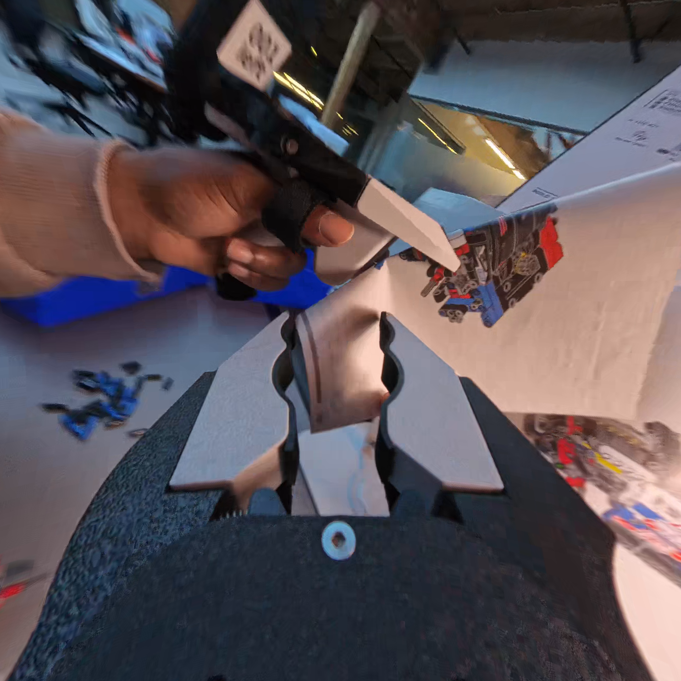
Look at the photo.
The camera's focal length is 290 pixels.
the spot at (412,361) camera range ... 99 mm
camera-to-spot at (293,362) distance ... 430 mm
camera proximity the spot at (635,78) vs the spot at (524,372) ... the spot at (524,372)
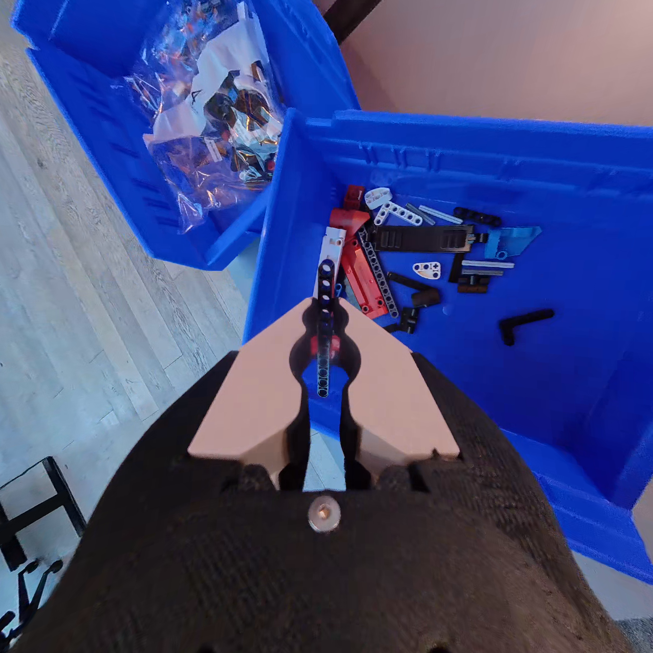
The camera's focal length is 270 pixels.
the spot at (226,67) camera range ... 263 mm
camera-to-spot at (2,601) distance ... 2387 mm
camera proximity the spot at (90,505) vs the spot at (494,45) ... the spot at (494,45)
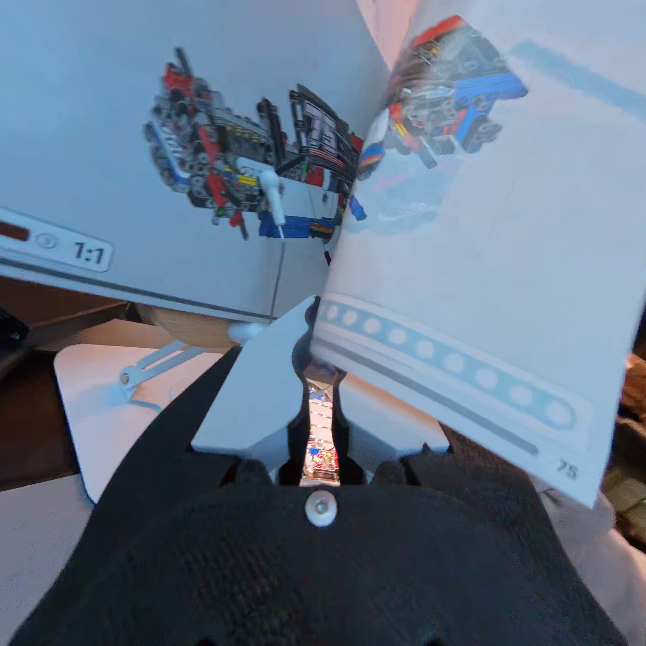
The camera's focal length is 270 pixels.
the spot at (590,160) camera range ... 74 mm
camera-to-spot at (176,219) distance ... 113 mm
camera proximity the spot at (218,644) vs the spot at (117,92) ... the spot at (218,644)
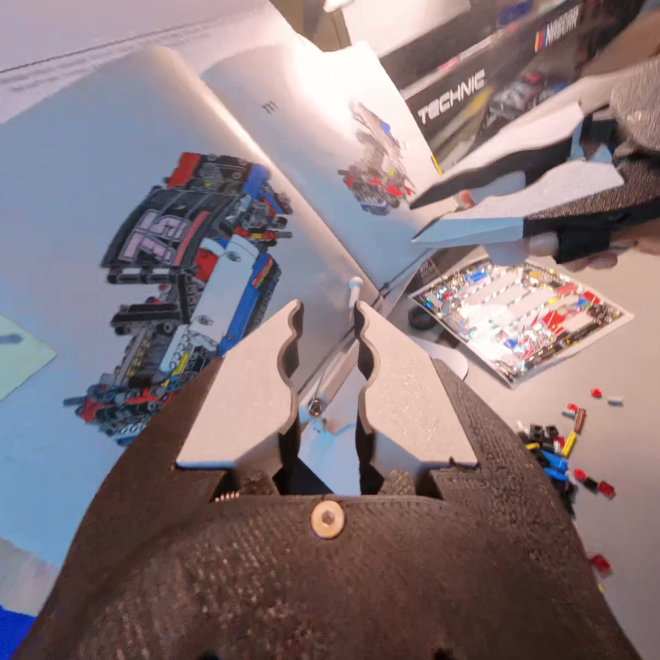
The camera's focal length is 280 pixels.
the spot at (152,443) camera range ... 67 mm
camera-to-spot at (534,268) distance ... 387 mm
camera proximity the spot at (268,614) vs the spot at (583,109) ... the spot at (268,614)
